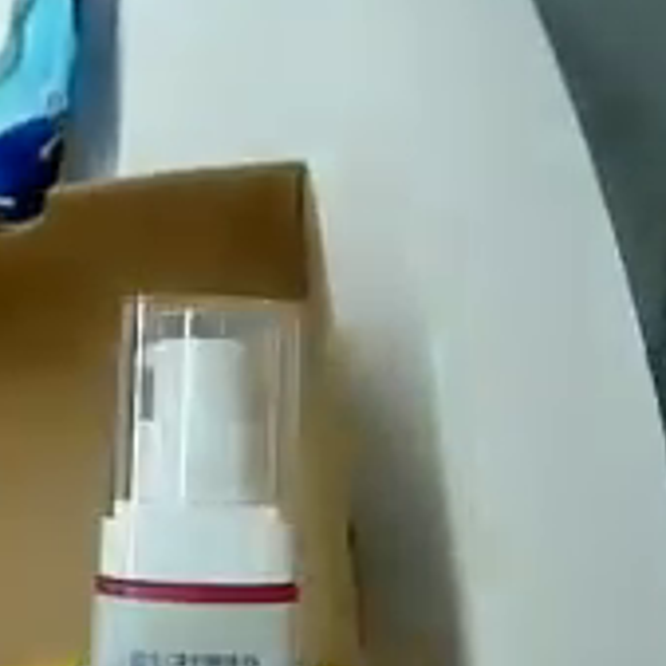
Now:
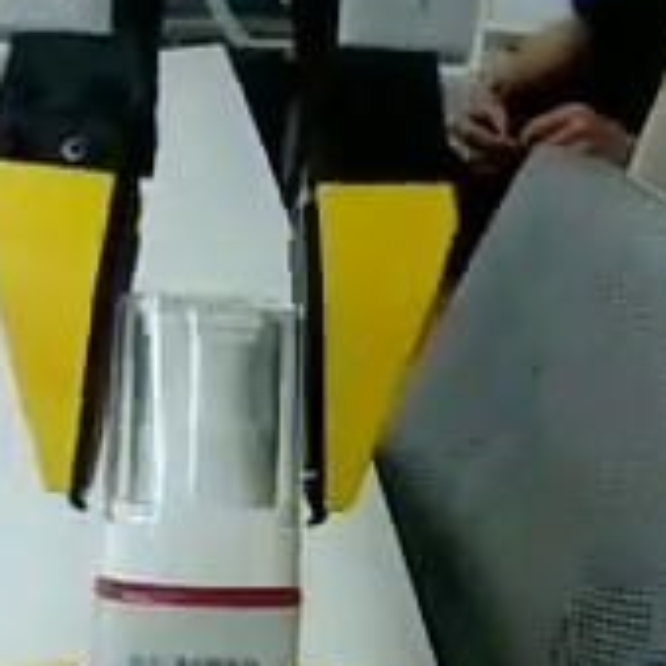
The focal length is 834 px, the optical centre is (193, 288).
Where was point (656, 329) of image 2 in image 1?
out of view
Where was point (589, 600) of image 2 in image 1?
out of view
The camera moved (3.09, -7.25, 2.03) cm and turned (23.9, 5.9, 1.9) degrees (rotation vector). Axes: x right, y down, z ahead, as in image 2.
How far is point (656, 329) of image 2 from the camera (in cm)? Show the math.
In image 1: out of view, so can't triangulate
Depth ≈ 25.4 cm
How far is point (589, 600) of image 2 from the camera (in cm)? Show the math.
In image 1: out of view, so can't triangulate
Depth ≈ 26.1 cm
